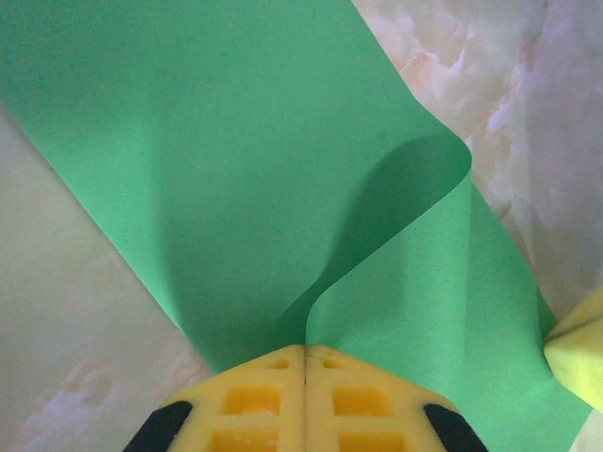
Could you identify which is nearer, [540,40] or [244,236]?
[244,236]

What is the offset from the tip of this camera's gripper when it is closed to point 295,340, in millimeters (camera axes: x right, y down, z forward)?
(-3, 0, 2)

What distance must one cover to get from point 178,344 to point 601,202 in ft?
0.54

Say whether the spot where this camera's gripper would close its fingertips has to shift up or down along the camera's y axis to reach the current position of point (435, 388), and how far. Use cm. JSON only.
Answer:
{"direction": "down", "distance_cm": 1.7}

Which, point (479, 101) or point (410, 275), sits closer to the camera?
point (410, 275)

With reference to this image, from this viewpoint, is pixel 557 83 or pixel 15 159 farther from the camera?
pixel 557 83

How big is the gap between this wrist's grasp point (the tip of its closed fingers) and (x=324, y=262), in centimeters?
2.2

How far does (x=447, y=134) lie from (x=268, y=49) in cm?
6.4

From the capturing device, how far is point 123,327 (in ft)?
0.28

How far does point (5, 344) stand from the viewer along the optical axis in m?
0.08

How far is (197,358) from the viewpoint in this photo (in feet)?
0.29

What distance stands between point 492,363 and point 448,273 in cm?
3.4

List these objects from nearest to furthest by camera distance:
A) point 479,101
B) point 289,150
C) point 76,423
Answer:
point 76,423 → point 289,150 → point 479,101

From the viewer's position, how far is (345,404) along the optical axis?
0.237 ft

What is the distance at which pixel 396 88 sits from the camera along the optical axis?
0.12 metres

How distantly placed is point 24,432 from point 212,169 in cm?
6.9

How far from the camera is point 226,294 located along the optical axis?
9.2 centimetres

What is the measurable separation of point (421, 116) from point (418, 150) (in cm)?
1.2

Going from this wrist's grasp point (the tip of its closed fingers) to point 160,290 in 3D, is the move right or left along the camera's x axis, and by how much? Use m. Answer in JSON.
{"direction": "left", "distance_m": 0.035}

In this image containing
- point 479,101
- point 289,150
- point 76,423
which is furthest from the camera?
point 479,101

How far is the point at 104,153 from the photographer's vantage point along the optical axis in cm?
8.7

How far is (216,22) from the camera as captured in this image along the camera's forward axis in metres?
0.10

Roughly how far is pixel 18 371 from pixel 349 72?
0.11 m

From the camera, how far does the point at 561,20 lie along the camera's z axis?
152mm

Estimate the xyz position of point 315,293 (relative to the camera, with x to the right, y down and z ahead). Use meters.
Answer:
(0.004, 0.018, 0.100)

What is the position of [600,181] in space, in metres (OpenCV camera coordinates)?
(0.121, -0.018, 0.148)

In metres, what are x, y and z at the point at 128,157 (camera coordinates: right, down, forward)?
(-0.042, -0.016, 0.089)
